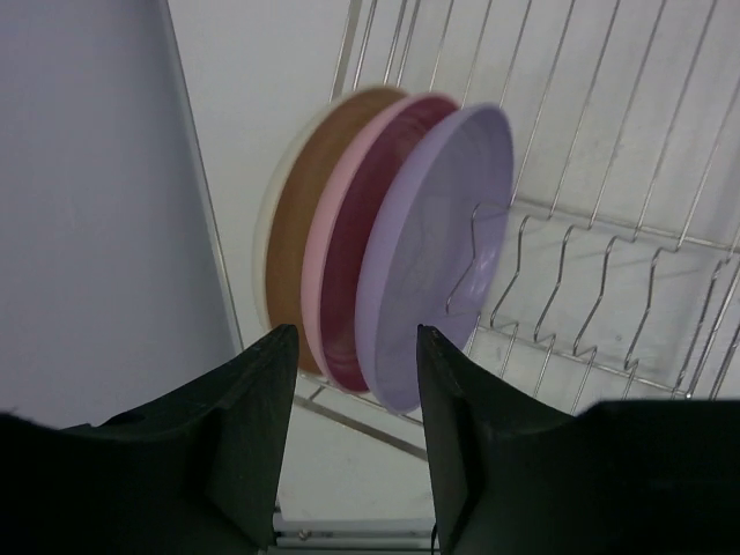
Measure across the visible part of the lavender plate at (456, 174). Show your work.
Actual size ≈ 16.1 cm
Opposite edges: (382, 402), (481, 106)
Size in pixels = √((481 - 382)² + (402 - 106)²) = 312 px
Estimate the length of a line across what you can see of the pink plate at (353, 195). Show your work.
Actual size ≈ 14.9 cm
Opposite edges: (319, 368), (405, 98)
Size in pixels = √((405 - 319)² + (368 - 98)²) = 283 px
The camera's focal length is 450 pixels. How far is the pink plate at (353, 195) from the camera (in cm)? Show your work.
Depth = focal length · actual size / size in pixels = 450 · 14.9 / 283 = 23.7 cm
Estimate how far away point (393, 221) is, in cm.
20.4
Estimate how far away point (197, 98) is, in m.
0.46
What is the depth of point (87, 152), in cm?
39.0
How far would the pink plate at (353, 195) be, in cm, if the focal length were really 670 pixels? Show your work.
Depth = focal length · actual size / size in pixels = 670 · 14.9 / 283 = 35.3 cm
